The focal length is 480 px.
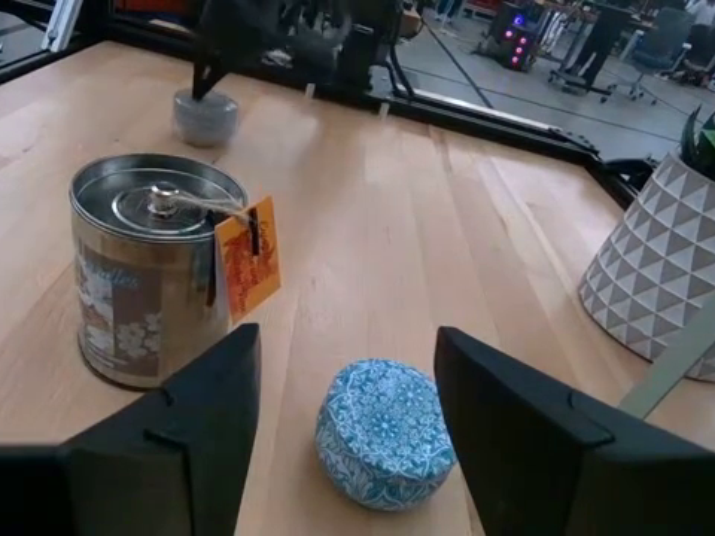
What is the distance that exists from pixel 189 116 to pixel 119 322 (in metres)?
0.291

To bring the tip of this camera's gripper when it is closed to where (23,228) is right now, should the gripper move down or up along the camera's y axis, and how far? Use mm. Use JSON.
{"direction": "up", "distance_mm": 43}

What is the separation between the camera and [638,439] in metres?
0.064

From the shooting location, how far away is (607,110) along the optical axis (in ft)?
16.336

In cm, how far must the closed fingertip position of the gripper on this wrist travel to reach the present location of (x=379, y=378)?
12.7

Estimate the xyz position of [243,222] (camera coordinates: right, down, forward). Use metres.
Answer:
(-0.048, -0.019, 0.199)

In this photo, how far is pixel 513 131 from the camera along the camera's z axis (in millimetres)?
733

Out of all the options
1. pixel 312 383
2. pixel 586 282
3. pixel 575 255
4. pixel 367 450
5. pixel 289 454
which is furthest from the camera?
pixel 575 255

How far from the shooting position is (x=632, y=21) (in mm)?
5033

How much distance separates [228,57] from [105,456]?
0.404m

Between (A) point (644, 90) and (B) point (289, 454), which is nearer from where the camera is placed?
(B) point (289, 454)

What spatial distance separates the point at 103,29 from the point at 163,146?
339mm

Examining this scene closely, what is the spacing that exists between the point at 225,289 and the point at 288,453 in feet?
0.278

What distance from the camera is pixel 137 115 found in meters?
0.469

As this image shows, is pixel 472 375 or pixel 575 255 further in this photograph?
pixel 575 255

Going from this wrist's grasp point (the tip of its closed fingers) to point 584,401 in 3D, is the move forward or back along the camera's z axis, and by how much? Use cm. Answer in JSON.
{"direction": "back", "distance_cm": 3.5}

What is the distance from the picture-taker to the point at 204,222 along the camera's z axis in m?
0.199

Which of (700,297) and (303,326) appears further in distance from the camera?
(700,297)

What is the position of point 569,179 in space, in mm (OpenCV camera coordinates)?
(283, -119, 680)

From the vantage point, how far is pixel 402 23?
0.673 metres

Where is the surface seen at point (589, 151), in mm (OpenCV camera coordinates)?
(337, -172, 745)

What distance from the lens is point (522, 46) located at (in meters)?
5.365

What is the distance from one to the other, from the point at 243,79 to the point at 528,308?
0.491 meters

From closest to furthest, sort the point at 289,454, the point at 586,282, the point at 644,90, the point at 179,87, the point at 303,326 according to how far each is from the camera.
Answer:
the point at 289,454
the point at 303,326
the point at 586,282
the point at 179,87
the point at 644,90

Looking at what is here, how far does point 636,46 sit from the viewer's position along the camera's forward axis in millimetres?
5122

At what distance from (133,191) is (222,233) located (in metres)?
0.049

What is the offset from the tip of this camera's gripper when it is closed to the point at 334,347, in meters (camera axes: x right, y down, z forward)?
(-0.013, 0.030, 0.181)
